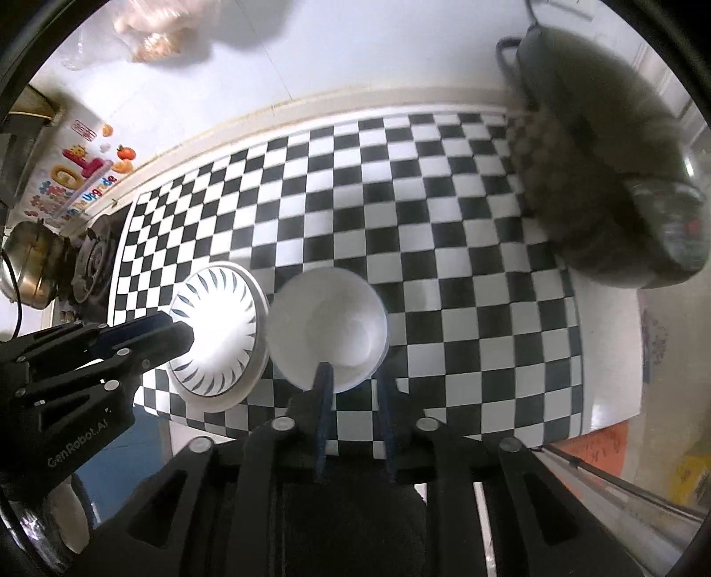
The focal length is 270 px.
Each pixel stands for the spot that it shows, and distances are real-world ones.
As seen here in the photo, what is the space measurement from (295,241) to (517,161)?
13.84 inches

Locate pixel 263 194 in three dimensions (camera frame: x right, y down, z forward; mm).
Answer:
(-159, -186, 432)

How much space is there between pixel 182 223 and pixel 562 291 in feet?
2.241

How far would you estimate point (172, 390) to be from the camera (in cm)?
40.1

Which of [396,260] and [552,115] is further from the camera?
[396,260]

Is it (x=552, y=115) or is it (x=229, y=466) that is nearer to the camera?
(x=229, y=466)

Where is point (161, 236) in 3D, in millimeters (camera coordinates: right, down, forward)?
(-430, -144, 483)

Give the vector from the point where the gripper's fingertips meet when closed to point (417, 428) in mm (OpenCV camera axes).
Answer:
(18, 2, -53)

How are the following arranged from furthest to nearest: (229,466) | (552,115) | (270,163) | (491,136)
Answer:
(270,163) → (491,136) → (552,115) → (229,466)

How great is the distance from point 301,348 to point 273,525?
265 mm

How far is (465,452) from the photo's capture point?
0.218 ft

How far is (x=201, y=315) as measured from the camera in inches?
15.33

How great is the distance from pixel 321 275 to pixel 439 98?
1.341ft

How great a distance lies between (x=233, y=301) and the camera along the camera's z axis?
1.222 ft

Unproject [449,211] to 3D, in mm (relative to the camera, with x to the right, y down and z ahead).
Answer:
(134, -128, 357)

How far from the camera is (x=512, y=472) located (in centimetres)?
5.3

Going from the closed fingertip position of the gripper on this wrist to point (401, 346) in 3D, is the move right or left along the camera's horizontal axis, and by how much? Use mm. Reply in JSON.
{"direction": "right", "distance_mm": 56}

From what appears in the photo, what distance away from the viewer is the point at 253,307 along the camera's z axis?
34.2 centimetres

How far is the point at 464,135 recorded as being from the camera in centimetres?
37.6

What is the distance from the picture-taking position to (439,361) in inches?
12.70

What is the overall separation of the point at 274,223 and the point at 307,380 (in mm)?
257

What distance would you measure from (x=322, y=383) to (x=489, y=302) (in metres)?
0.288

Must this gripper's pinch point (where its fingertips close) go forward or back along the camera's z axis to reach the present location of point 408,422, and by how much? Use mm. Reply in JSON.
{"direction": "back", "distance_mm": 48}

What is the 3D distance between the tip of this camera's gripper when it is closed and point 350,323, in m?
0.174

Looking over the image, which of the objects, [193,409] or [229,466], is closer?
[229,466]

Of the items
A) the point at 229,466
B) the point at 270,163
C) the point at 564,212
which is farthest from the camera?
the point at 270,163

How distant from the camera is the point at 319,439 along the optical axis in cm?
7.6
